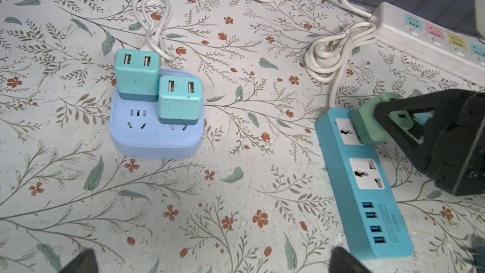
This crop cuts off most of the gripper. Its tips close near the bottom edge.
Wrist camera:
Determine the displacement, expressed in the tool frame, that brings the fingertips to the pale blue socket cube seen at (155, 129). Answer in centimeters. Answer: Measured from the fingertips in gripper coordinates, the pale blue socket cube seen at (155, 129) lies 5.6 centimeters to the left, 2.7 centimeters down and 15.8 centimeters forward.
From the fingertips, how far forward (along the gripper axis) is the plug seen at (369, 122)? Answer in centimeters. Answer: Around 17.7 centimeters to go.
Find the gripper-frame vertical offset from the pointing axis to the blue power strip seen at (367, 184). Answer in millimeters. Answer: The gripper's vertical error to the blue power strip seen at (367, 184), expressed in its own frame, is 84 millimeters down.
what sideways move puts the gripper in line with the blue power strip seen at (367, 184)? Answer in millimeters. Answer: Roughly 170 millimeters to the right for the blue power strip seen at (367, 184).
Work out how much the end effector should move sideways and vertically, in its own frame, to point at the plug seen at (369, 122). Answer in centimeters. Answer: To line the gripper up with the plug seen at (369, 122) in its own frame, it should move 17.7 centimeters to the right and 3.0 centimeters down.
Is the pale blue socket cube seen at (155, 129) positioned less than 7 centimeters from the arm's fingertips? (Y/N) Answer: N.
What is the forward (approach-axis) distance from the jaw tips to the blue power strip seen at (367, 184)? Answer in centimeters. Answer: About 14.3 centimeters, forward only.
